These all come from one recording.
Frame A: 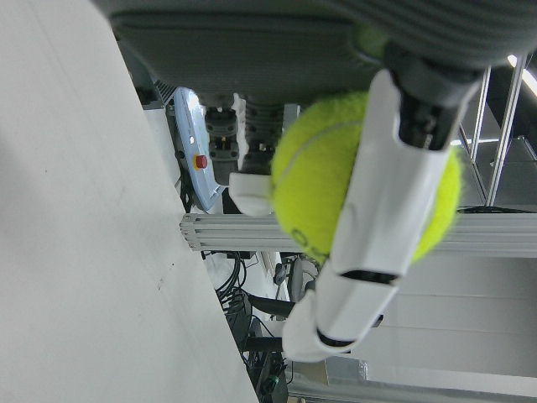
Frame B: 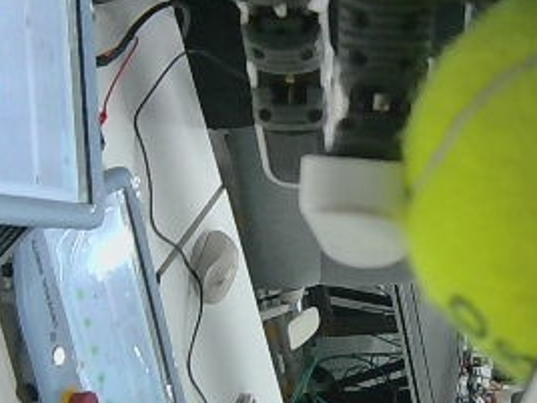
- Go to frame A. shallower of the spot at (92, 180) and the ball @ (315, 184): the ball @ (315, 184)
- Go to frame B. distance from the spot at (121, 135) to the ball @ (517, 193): 0.965m
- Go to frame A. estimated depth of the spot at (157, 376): 0.593m
